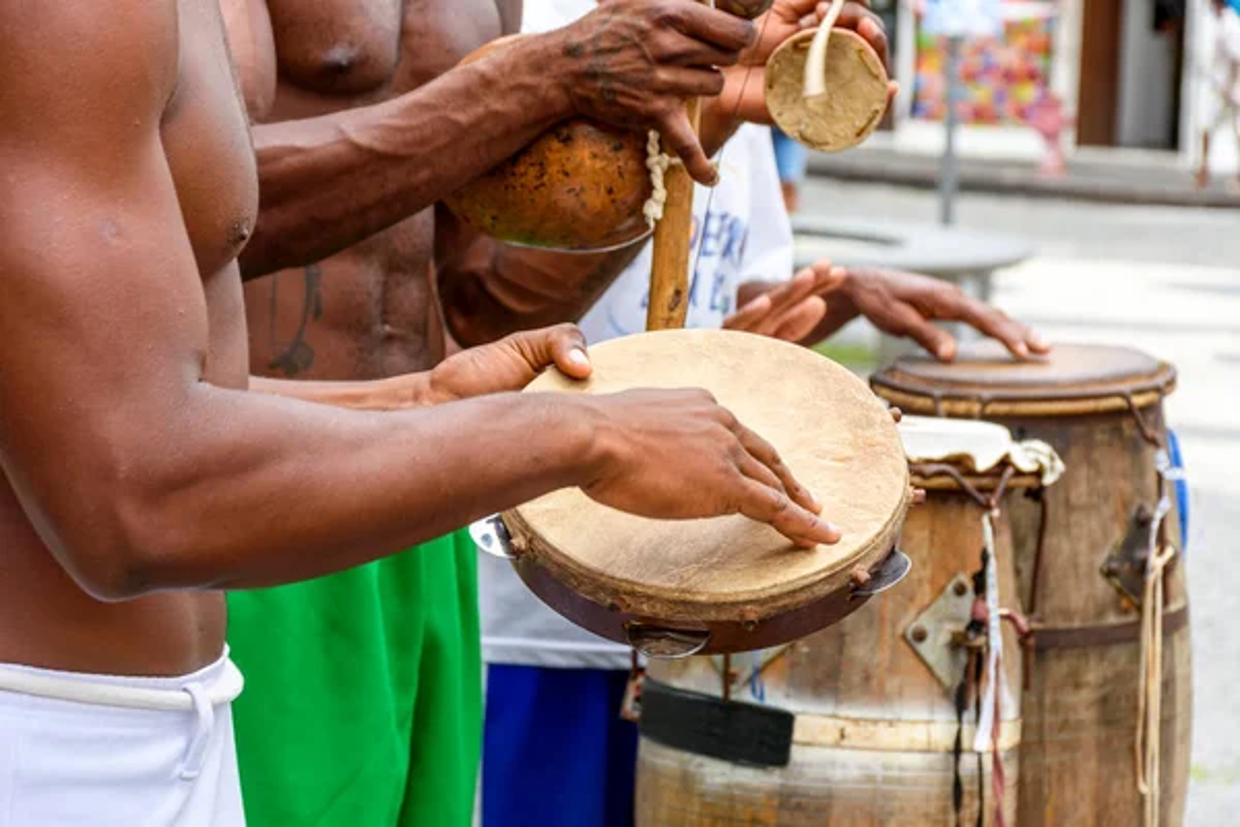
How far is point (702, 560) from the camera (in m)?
3.224
